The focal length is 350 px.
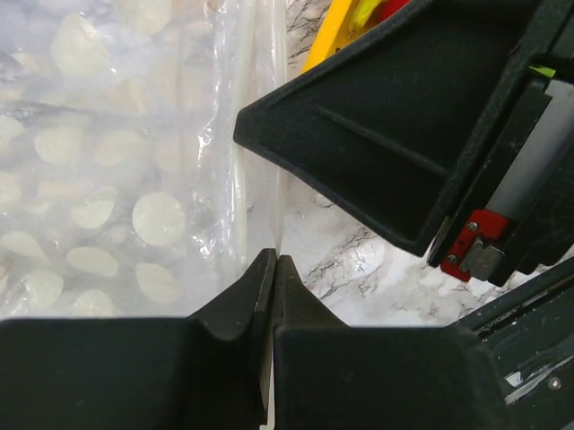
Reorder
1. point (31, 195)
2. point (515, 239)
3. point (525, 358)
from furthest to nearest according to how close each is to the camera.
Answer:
point (525, 358) > point (31, 195) > point (515, 239)

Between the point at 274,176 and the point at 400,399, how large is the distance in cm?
26.1

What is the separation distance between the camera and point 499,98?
7.3cm

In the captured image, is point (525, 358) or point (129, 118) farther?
point (525, 358)

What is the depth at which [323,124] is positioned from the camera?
0.113 meters

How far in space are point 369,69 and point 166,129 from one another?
0.684ft

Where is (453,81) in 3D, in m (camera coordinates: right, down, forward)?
(0.042, -0.035, 0.090)

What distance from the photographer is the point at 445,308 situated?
32.3 centimetres

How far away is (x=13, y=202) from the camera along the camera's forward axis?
25.7 centimetres

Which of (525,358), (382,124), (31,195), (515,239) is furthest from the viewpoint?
(525,358)

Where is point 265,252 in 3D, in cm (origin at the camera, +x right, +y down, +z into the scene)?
(-1.0, 1.4, 14.5)

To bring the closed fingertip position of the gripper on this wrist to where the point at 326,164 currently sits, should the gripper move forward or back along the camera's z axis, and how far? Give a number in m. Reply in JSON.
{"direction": "back", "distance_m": 0.032}

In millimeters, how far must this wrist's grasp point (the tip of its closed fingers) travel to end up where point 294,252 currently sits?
145

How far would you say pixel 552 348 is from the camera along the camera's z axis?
0.346 meters

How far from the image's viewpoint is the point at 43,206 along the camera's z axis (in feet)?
0.853

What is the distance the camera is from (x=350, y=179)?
4.50 inches

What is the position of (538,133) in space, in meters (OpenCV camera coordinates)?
(0.051, -0.018, 0.071)

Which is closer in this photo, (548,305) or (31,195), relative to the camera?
(31,195)

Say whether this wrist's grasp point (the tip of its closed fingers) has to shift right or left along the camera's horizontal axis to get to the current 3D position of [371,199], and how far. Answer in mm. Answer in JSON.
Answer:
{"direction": "right", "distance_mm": 33}

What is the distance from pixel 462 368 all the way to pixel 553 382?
42.7 cm

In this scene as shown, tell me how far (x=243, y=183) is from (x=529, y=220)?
0.744 feet

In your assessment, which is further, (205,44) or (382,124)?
(205,44)

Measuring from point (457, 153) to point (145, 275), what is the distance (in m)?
0.249

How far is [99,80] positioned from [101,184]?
7.8 centimetres

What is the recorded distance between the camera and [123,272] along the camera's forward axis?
10.77 inches

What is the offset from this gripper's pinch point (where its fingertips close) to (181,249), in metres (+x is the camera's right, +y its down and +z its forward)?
(-0.078, 0.005, 0.127)

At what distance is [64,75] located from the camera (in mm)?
257
